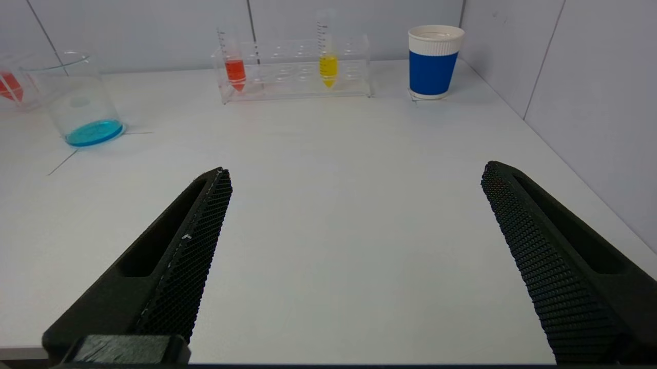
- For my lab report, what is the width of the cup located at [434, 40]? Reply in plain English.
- It's about 2.5 inches across.
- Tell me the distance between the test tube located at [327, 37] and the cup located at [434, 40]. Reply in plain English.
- Roughly 6.0 inches.
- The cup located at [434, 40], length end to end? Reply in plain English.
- 4.3 inches or so.
